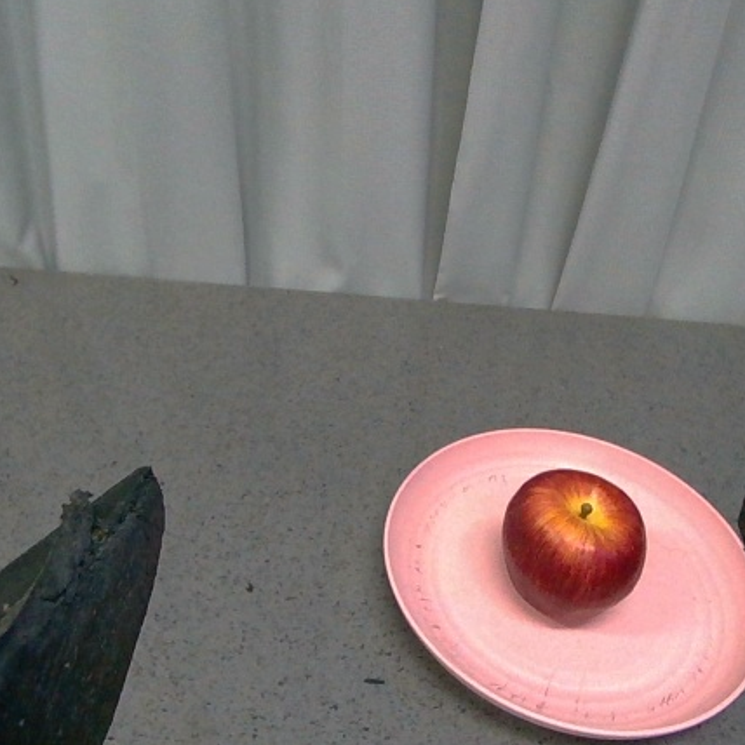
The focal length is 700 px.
which way does the apple move in the image to get to the plate at pixel (655, 665), up or down?
down

In the frame, are the jaws right or left of the plate at pixel (655, 665)?
left

Is advancing the gripper 12 in too little to take its fingertips up to the plate at pixel (655, 665)? Return a boolean.
false

gripper close to the apple: should it move right or left to line up?
right

